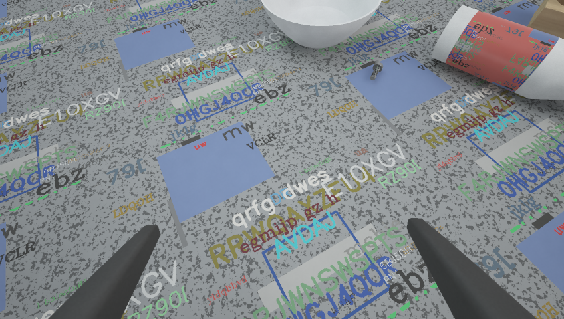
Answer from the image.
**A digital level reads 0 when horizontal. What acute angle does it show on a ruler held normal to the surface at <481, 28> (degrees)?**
Approx. 59°

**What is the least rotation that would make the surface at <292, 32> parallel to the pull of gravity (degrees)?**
Approx. 32°

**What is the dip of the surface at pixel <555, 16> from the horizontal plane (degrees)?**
Approx. 90°

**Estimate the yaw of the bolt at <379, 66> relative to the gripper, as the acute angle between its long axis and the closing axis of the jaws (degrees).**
Approx. 62°

